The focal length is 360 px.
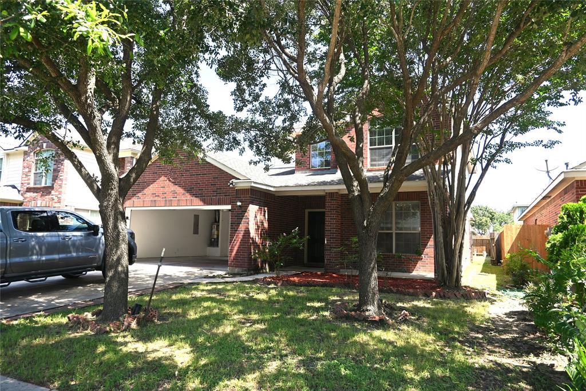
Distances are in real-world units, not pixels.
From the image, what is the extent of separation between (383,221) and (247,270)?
5.00 metres

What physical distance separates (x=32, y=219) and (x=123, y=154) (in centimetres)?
942

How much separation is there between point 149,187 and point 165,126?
20.5 feet

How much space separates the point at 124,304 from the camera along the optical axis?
229 inches

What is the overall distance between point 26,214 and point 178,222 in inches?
444

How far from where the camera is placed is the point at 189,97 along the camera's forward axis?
339 inches

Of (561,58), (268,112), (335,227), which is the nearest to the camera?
(561,58)

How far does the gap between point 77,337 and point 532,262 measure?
44.0 feet

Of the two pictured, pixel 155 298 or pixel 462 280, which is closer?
pixel 155 298

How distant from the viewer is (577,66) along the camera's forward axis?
266 inches

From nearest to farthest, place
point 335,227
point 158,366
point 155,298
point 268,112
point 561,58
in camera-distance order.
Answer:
point 158,366, point 561,58, point 155,298, point 268,112, point 335,227

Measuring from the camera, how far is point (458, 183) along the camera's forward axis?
30.2 feet

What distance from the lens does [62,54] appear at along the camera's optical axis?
5.61m

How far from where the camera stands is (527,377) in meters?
4.06

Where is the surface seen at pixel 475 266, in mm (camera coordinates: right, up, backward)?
(9062, -3514, -18031)

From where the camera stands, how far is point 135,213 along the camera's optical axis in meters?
16.6

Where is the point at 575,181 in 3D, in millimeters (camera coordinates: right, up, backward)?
(6633, 329, -8500)

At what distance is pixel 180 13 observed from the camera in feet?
20.7

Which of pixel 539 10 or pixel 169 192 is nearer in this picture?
pixel 539 10

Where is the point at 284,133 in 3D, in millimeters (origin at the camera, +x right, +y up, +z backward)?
(-234, 1622, -9562)

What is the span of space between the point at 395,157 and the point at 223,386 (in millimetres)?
4775

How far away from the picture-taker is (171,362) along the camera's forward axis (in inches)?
165
